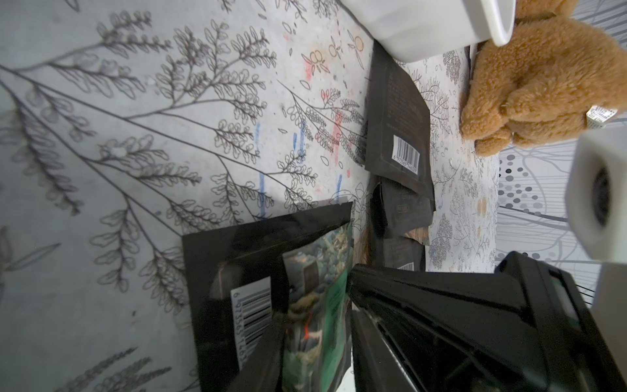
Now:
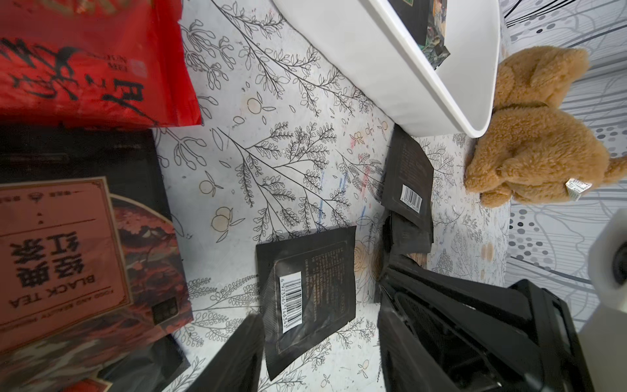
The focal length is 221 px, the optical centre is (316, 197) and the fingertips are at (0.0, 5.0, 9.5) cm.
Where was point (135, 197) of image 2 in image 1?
out of view
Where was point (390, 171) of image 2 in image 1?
[374, 117]
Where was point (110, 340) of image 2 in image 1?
out of view
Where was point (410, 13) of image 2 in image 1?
out of view
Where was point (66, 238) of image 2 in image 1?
out of view
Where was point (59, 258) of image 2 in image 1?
out of view
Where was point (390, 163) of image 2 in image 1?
[372, 105]
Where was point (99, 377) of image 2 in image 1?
out of view
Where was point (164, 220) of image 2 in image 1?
out of view
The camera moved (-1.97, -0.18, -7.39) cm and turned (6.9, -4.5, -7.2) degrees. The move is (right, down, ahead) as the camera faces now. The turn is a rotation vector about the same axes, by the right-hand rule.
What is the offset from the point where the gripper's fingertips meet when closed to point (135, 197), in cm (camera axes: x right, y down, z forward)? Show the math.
Match in image 1: out of view, so can't triangulate
Depth by eye ≈ 9.7 cm
Right of the camera = (x - centre x) × depth / focal length = (135 - 316) × 9.7 / 221 = -7.9 cm
Down from the camera = (y - centre y) × depth / focal length = (197 - 197) × 9.7 / 221 = 0.0 cm
From the fingertips = (right, down, depth) - fingertips = (-7.9, 0.0, 9.7) - (0.0, 5.0, 9.5) = (-7.9, -5.0, 0.2) cm
Would the fingertips close on that exact spot? no
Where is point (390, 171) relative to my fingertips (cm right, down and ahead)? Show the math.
Match in image 1: (374, 117)
Lens distortion: small, but non-square pixels can throw off triangulation
Depth by eye ≈ 21.5 cm
Right of the camera = (x - centre x) × depth / focal length = (390 - 316) × 21.5 / 221 = 7.2 cm
Down from the camera = (y - centre y) × depth / focal length = (171 - 197) × 21.5 / 221 = -2.5 cm
From the fingertips = (right, down, depth) - fingertips = (7.2, -2.5, 21.5) - (0.0, 5.0, 9.5) = (7.2, -7.5, 12.0) cm
Would the fingertips close on that exact spot? no
